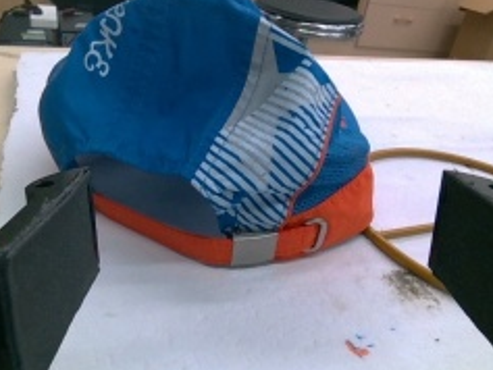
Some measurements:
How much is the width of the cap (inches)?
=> Maybe 5.9 inches.
